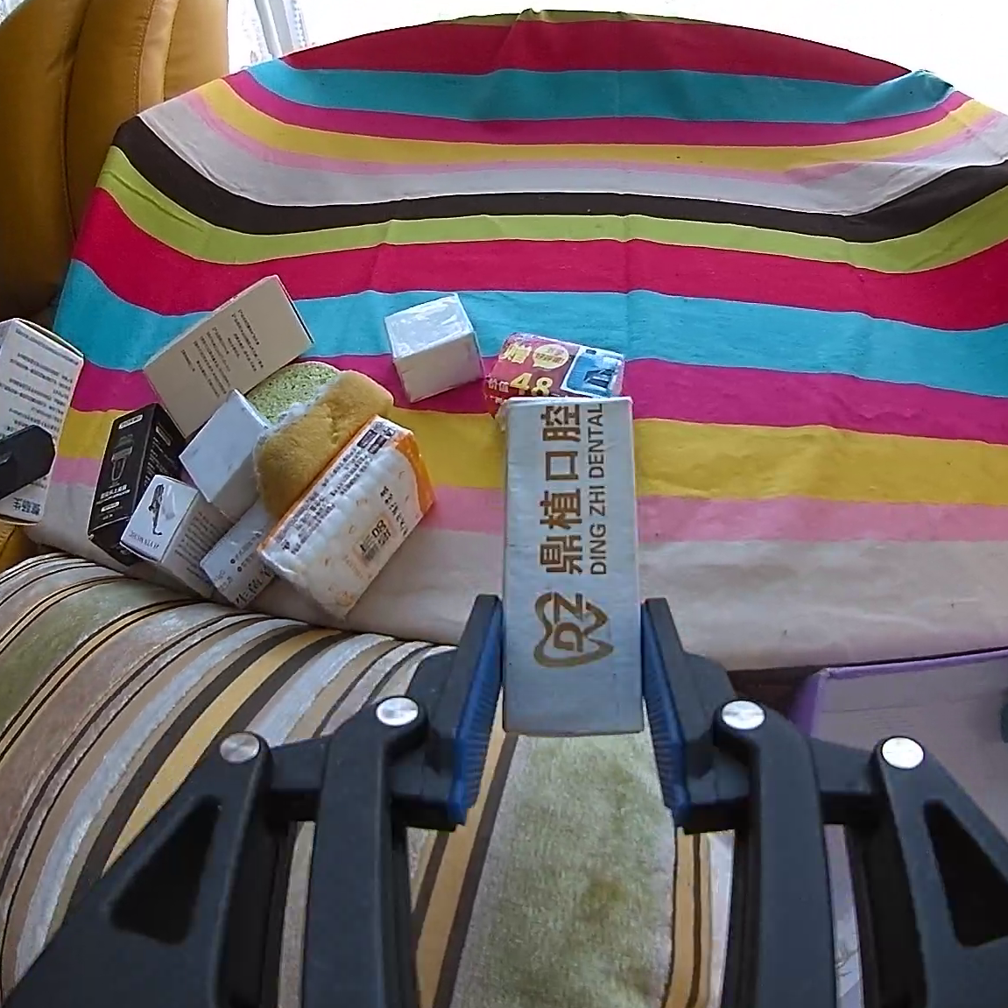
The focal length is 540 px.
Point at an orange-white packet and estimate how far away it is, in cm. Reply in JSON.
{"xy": [351, 520], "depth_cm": 18.4}
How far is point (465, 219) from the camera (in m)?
0.40
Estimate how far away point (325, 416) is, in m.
0.20
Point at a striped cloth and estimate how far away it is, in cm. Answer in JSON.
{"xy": [828, 380], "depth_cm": 28.1}
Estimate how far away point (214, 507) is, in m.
0.20
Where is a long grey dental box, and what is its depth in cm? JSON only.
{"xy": [570, 555], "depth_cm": 11.4}
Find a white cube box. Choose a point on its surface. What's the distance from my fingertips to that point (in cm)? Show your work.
Where the fingertips would meet: at (578, 618), depth ≈ 12.9 cm
White cube box: at (432, 345), depth ≈ 25.5 cm
Ahead = object depth - fingertip depth = 25.5 - 12.9 = 12.6 cm
Right of the fingertips ≈ -7.1 cm
Down from the fingertips ≈ -9.8 cm
Straight-line distance = sqrt(ahead^2 + right^2 + down^2) = sqrt(12.6^2 + (-7.1)^2 + (-9.8)^2) = 17.5 cm
